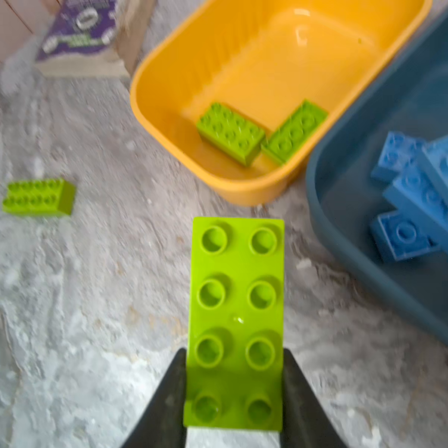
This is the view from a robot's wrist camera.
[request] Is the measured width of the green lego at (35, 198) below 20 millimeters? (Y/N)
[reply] N.
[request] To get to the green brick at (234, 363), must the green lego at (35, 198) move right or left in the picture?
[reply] Right.
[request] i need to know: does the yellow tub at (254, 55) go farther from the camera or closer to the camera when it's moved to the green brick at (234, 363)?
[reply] Closer.
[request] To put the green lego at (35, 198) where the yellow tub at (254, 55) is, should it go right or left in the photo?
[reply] Right.
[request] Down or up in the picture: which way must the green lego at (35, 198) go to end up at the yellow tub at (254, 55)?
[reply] Up.
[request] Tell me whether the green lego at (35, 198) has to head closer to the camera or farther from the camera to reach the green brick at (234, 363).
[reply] Closer.
